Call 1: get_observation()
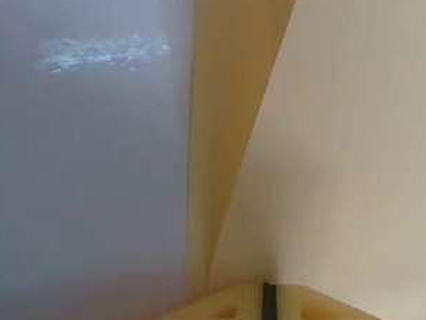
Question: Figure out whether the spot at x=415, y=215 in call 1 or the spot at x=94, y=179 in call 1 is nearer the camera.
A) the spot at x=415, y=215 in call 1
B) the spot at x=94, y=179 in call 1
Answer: B

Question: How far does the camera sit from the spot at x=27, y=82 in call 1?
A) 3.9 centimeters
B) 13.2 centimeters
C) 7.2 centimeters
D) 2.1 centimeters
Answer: C

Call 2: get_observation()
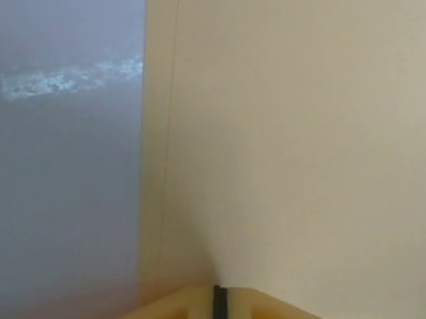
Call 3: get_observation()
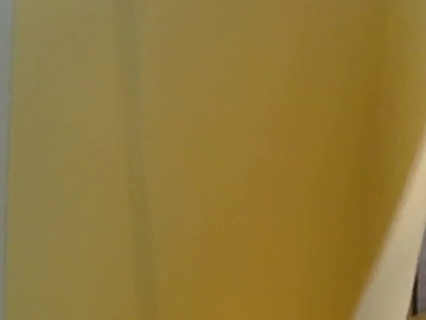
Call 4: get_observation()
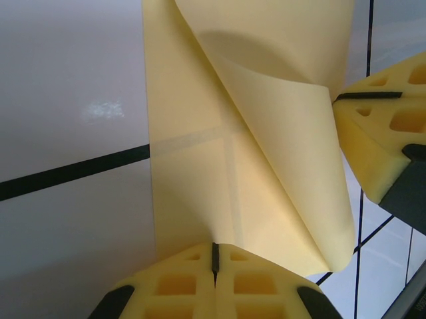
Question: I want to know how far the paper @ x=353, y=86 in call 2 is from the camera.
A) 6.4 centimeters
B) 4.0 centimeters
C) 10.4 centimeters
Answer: C

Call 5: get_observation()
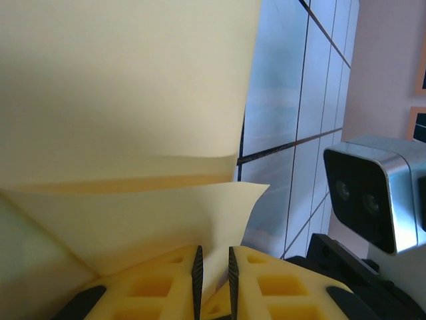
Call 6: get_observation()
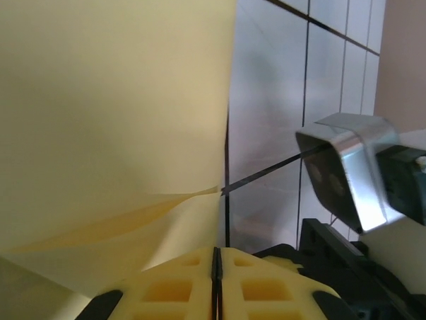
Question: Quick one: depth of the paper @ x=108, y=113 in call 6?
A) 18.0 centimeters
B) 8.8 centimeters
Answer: B

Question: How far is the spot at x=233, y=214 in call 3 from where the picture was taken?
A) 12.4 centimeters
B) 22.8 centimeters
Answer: A

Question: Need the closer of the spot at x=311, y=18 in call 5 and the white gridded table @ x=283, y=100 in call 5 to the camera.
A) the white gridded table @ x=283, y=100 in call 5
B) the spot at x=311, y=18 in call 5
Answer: A

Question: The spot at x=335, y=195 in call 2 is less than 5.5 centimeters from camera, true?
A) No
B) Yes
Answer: A

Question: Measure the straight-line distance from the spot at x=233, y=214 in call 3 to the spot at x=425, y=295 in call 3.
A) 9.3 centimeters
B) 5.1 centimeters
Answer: A

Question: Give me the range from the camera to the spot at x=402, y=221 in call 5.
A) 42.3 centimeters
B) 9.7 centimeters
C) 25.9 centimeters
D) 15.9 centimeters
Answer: B

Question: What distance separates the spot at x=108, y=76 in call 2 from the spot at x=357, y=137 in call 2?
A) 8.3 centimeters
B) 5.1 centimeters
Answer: B

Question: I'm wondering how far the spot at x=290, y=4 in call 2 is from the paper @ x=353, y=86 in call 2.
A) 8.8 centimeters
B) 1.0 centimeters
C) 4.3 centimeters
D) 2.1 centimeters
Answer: D

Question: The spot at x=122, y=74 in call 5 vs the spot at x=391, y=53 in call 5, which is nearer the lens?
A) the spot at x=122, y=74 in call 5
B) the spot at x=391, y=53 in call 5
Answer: A

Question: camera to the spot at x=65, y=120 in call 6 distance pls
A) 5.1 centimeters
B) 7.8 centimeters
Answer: B

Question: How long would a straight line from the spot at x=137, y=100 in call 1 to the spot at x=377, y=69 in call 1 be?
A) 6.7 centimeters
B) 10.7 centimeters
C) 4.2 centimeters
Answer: C

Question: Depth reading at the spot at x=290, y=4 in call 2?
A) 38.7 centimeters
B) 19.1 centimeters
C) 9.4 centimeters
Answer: C

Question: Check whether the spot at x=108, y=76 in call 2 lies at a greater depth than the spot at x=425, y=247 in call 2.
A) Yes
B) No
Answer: B

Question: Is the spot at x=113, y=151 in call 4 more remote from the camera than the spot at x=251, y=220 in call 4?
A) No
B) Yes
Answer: A

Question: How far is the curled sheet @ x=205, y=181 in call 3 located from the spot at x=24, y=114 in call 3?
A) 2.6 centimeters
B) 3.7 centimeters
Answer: B

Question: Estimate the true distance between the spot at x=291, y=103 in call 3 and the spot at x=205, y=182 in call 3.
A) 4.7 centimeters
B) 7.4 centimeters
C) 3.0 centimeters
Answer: C

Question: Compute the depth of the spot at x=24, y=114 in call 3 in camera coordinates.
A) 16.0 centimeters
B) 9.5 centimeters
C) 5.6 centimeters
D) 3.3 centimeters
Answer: B

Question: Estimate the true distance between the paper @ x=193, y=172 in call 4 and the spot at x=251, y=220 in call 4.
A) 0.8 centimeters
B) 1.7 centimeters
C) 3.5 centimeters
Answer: C

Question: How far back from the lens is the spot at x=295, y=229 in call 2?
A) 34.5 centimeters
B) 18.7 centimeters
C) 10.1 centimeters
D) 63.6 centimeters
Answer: C

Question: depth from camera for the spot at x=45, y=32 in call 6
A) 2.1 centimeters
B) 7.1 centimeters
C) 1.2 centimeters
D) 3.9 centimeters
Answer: B

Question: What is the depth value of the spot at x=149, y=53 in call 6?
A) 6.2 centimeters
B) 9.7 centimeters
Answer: B

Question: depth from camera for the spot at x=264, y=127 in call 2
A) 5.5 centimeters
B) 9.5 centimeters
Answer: B

